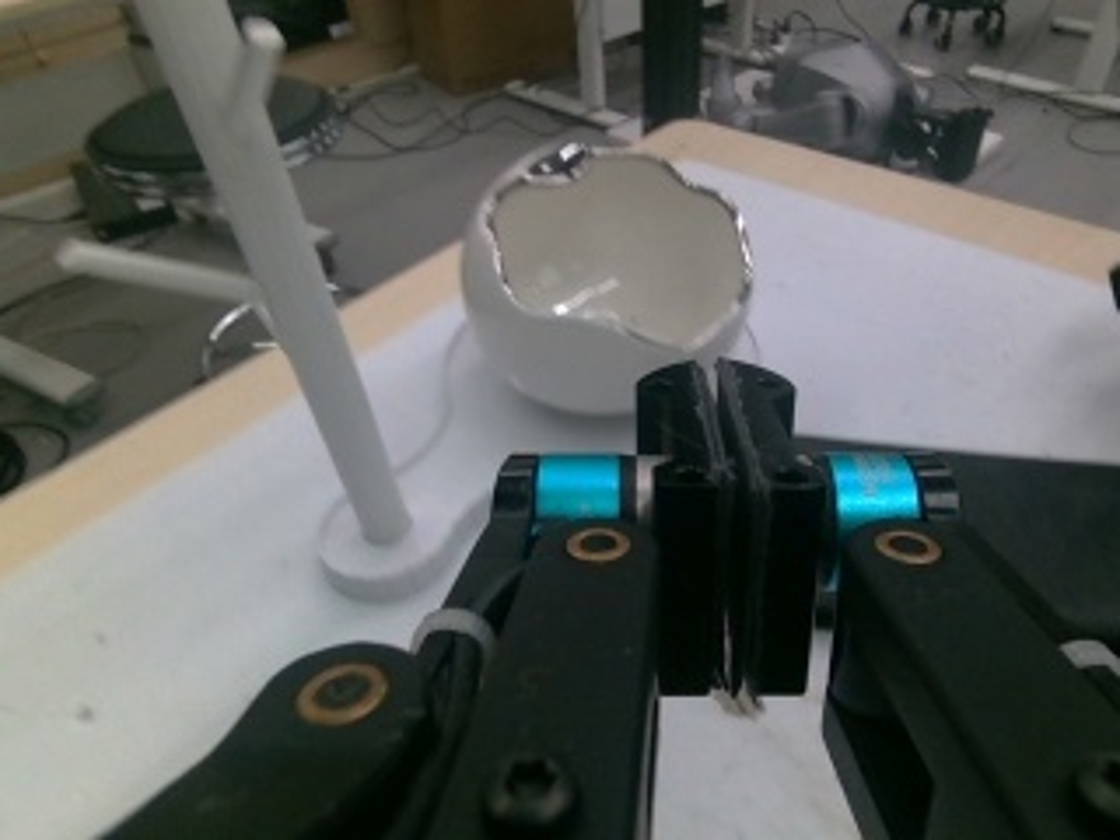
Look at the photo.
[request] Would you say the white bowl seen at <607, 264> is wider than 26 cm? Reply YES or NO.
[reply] NO.
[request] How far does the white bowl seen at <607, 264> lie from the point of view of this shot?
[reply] 389 mm.
